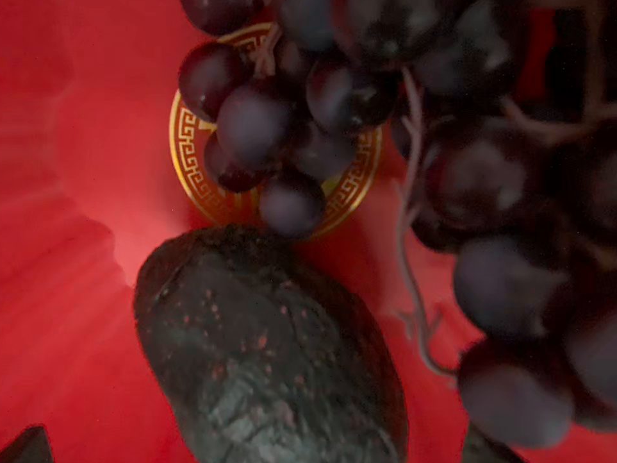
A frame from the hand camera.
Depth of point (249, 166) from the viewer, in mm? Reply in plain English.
From the viewpoint of this photo, point (249, 166) is 94 millimetres away.
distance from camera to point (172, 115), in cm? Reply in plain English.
The distance from the camera to point (172, 115) is 11.8 centimetres.
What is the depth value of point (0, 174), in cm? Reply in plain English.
From the viewpoint of this photo, point (0, 174) is 11.7 centimetres away.
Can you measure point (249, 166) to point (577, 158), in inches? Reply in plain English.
Measured point to point, point (249, 166) and point (577, 158) are 2.3 inches apart.
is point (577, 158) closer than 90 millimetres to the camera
Yes.
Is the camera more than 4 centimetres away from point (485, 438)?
Yes.
